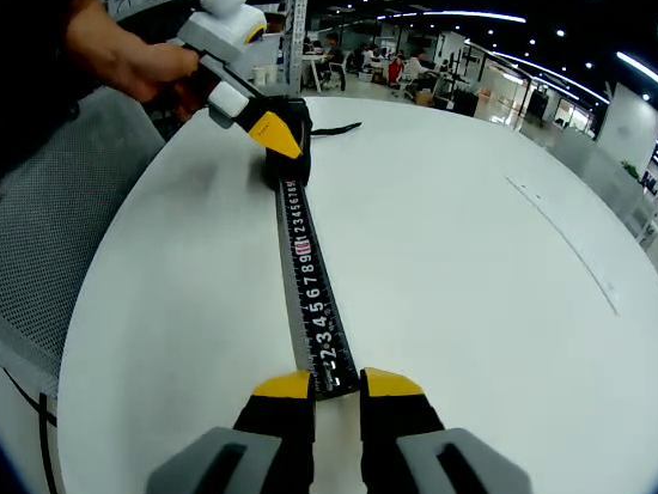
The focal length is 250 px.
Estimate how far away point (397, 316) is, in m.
0.163
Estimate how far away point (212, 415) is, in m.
0.104
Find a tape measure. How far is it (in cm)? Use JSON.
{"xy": [314, 305], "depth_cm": 14.4}
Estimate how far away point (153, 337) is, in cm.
12.8
